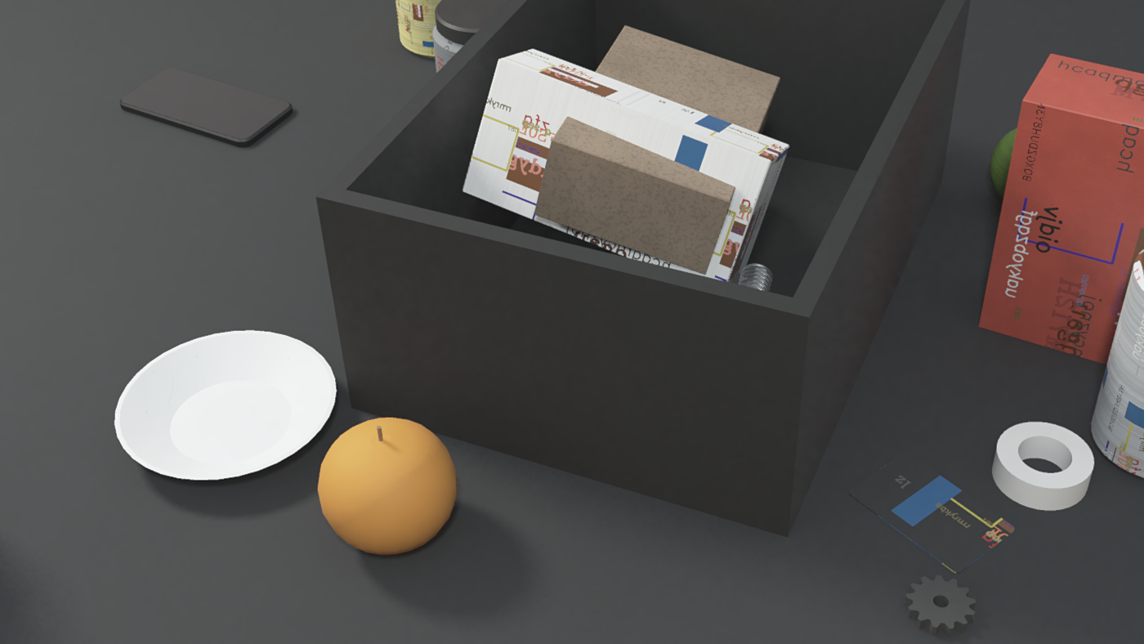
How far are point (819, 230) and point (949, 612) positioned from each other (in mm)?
369

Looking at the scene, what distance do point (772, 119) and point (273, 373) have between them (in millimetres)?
446

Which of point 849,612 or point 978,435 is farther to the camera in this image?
point 978,435

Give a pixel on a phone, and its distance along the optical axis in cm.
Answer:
(207,107), 126.1 cm

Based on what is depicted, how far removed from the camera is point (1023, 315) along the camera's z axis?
100.0 cm

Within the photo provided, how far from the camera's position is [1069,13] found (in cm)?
136.2

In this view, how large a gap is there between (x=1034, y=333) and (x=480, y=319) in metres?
0.389

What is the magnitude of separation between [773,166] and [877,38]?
0.788 ft

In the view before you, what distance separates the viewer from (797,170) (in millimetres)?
1173

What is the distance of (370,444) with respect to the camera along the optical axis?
0.845m

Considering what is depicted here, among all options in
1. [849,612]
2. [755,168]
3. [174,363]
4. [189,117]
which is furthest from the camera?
[189,117]

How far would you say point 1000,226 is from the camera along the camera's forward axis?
38.11 inches

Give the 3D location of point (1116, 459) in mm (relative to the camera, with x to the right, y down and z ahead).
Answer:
(335, 85, 910)

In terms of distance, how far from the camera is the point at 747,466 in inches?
33.80

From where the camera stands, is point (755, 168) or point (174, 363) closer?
point (755, 168)

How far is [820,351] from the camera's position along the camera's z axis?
831 millimetres

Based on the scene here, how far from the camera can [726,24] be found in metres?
1.138

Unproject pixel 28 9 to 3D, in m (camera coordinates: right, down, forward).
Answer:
(-0.524, -0.301, 1.426)
